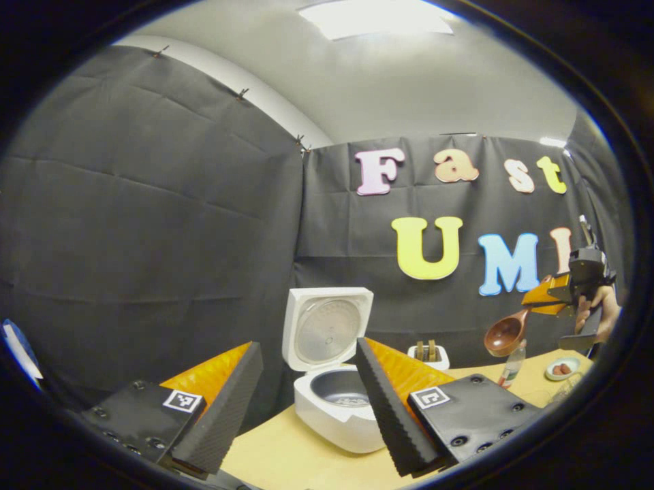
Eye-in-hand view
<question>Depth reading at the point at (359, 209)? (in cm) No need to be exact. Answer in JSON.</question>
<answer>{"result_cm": 119}</answer>
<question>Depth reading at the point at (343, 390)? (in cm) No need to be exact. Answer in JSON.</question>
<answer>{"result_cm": 54}</answer>
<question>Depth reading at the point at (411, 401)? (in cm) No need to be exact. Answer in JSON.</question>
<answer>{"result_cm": 6}</answer>
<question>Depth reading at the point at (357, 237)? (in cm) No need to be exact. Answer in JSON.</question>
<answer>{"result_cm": 114}</answer>
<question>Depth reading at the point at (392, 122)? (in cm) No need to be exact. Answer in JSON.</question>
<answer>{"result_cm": 251}</answer>
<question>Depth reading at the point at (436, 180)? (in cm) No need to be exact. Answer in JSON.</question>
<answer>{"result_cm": 104}</answer>
